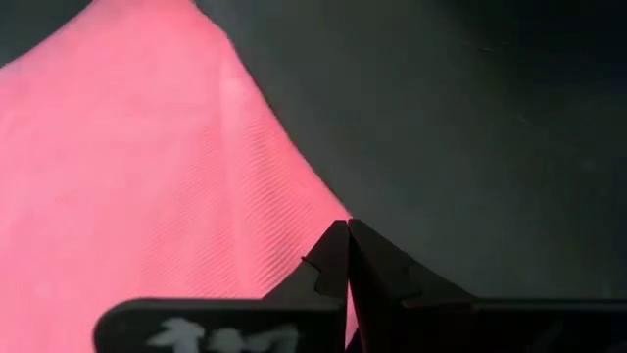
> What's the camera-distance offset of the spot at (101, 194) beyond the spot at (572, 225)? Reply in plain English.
Approximately 6.3 centimeters.
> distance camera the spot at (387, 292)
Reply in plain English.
I'd estimate 6.3 centimeters.
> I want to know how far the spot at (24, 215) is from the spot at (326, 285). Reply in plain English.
Estimated: 22.2 centimeters.
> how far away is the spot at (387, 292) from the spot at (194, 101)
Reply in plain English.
Close to 17.0 centimeters.
